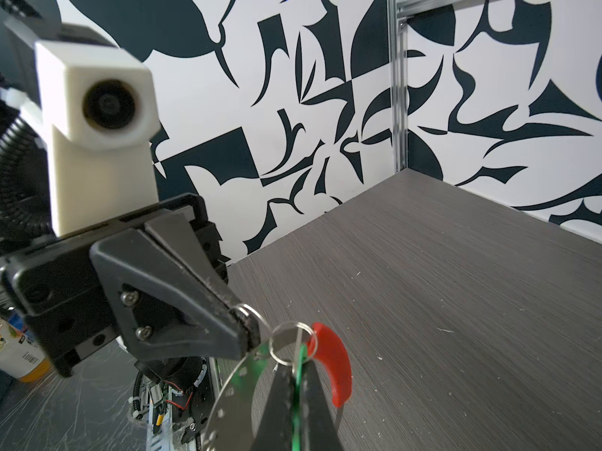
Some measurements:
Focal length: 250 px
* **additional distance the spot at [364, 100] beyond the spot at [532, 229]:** 0.21 meters
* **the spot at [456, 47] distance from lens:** 0.59 meters
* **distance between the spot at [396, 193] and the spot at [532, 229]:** 0.31 meters
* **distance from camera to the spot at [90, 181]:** 0.12 meters
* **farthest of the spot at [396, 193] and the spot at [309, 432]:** the spot at [396, 193]
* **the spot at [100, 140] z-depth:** 0.10 meters
